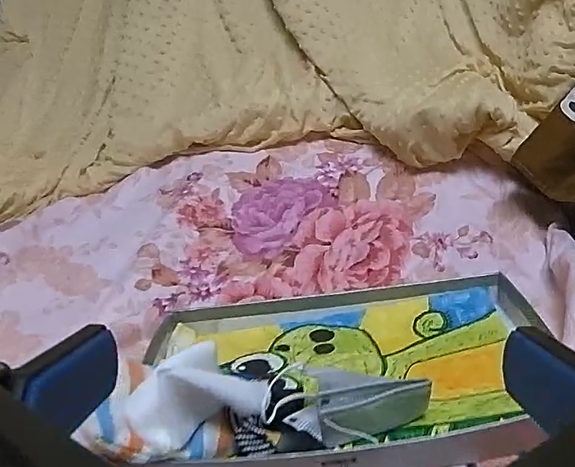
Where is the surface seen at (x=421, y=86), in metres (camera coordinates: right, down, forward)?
(0.178, -0.194, 0.779)

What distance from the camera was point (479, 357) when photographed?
1.722ft

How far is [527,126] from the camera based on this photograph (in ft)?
2.353

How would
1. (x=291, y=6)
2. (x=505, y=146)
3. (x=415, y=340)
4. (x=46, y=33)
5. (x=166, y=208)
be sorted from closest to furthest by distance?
1. (x=415, y=340)
2. (x=505, y=146)
3. (x=166, y=208)
4. (x=291, y=6)
5. (x=46, y=33)

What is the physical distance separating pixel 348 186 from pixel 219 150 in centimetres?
19.7

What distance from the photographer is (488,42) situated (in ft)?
2.850

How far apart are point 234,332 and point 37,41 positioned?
789 millimetres

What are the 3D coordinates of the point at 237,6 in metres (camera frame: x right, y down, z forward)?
(-0.086, -0.377, 0.959)

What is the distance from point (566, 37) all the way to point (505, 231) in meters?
0.281

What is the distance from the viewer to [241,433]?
42.4cm

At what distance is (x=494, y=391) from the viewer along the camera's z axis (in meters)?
0.469

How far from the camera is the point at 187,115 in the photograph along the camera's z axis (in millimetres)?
864

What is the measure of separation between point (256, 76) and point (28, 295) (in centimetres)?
47.1

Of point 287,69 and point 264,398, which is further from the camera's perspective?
point 287,69

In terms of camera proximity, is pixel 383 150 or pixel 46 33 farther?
pixel 46 33

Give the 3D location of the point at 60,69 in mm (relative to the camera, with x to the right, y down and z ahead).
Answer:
(-428, -299, 1049)

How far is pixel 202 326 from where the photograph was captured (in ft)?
2.091

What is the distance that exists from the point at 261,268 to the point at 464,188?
275mm

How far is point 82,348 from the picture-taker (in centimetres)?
11.8

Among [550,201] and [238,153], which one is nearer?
[550,201]

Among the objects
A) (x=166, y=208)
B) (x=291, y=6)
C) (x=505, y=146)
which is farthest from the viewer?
(x=291, y=6)

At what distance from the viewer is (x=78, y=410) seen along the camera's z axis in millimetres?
113

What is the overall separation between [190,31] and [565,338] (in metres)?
0.741
